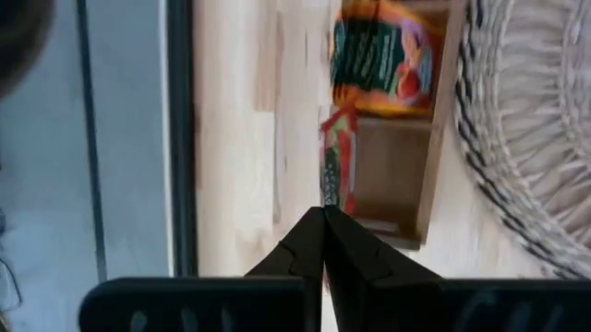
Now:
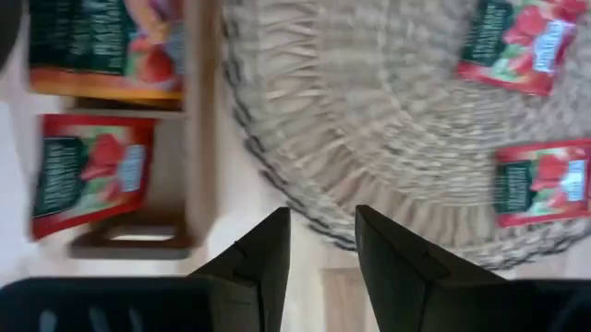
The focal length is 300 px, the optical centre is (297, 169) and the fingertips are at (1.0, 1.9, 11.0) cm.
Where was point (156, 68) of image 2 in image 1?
[408, 87]
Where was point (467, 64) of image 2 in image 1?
out of view
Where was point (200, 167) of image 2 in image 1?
[430, 173]
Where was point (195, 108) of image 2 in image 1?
[440, 120]
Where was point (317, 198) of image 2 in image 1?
[541, 220]
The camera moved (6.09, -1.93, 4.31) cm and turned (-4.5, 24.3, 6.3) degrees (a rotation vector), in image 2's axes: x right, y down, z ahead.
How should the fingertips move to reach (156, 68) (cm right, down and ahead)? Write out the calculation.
Match in image 1: (408, 87)
Lens distortion: small
Without the rotation = (408, 87) rotated by (4.5, -24.3, -6.3) degrees = (267, 62)
Shift in x = 267 - 156 = 111 px
Pixels from centre = 267 - 297 = -30 px
Depth = (focal length · move right - pixels from centre · move ahead) / shift = (300 · 6.09 - (-30) · 4.31) / 111 = (1827 - (-129.3)) / 111 = 1956.3 / 111 = 17.6 cm
Right of the camera = (x - centre x) · depth / focal length = (156 - 297) · 17.6 / 300 = -8.3 cm
Down from the camera = (y - centre y) · depth / focal length = (68 - 169) · 17.6 / 300 = -5.9 cm
Offset = (right, down, depth) - fingertips = (-8.3, -5.9, 17.6) - (1.0, 1.9, 11.0) = (-9.3, -7.8, 6.6) cm
Between the fingers? no
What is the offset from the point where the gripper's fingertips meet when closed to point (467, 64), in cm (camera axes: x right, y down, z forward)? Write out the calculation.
Match in image 1: out of view, so can't triangulate
Depth ≈ 21.5 cm
Right of the camera ≈ 12.3 cm
Down from the camera ≈ -7.7 cm
Offset = (right, down, depth) - fingertips = (12.3, -7.7, 21.5) - (1.0, 1.9, 11.0) = (11.3, -9.6, 10.5) cm
Between the fingers? no
